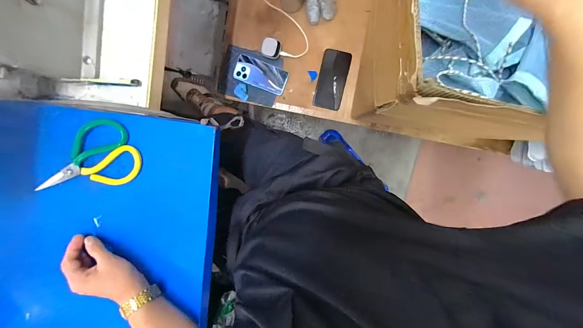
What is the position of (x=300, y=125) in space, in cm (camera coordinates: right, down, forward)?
(4.3, -18.5, 120.9)

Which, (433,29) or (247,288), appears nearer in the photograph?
(247,288)

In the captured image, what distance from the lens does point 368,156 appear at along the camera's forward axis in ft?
4.03

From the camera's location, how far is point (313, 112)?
81.8 cm

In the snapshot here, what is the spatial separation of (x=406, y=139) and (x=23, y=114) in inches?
48.56

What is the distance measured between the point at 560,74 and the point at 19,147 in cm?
71.9

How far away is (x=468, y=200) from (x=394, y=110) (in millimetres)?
723

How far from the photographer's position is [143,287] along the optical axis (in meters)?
0.42

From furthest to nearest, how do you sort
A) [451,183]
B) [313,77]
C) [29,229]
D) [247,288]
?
[451,183] → [313,77] → [29,229] → [247,288]

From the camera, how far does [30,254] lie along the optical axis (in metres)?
0.57

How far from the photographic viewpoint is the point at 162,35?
1.405 feet

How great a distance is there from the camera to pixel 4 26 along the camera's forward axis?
0.29 meters

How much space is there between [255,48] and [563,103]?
0.74m

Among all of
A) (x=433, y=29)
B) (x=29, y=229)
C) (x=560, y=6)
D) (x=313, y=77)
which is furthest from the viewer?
(x=313, y=77)

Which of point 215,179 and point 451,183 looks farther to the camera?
point 451,183

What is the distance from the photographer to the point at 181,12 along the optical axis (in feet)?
3.83

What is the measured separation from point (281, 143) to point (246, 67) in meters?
0.39

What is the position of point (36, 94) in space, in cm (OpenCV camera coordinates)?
(-42.9, -11.7, 41.9)

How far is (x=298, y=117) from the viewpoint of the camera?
1.20 m

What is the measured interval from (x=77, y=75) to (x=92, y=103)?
0.163ft

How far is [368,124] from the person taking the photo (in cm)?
80.3

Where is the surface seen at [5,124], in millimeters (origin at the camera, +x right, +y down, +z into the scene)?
(-417, -57, 363)

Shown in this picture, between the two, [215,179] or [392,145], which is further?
[392,145]
